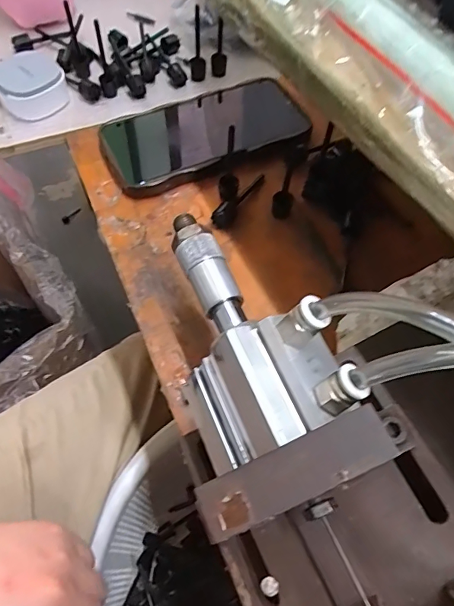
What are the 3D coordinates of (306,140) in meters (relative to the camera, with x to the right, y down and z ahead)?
(0.066, -0.135, 0.368)

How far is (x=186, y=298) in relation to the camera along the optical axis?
0.979ft

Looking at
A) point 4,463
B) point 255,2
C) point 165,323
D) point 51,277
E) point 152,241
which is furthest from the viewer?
point 51,277

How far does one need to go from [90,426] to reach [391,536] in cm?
28.9

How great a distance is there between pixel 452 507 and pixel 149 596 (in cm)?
34.7

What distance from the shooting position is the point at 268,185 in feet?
1.165

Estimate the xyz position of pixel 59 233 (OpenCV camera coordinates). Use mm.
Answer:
(-444, -183, 1175)

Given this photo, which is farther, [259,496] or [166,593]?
[166,593]

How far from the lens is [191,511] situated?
1.636 ft

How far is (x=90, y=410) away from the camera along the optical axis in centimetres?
41.5

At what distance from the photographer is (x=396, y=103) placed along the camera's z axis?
6.98 inches

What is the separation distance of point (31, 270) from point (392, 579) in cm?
56.0

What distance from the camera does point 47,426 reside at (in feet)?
1.300

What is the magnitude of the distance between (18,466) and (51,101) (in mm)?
311

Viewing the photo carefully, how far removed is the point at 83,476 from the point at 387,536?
0.278 m

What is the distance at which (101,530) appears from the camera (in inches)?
15.07

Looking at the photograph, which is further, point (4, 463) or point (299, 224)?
point (4, 463)

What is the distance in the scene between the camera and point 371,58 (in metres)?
0.189

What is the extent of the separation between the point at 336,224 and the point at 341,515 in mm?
200

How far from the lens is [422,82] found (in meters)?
0.174

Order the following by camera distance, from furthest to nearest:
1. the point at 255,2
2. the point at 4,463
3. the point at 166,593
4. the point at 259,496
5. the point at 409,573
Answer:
the point at 166,593 > the point at 4,463 > the point at 255,2 > the point at 409,573 > the point at 259,496

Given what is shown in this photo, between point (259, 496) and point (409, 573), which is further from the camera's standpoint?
point (409, 573)

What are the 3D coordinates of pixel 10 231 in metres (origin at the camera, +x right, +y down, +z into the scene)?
(-0.309, -0.102, 0.631)
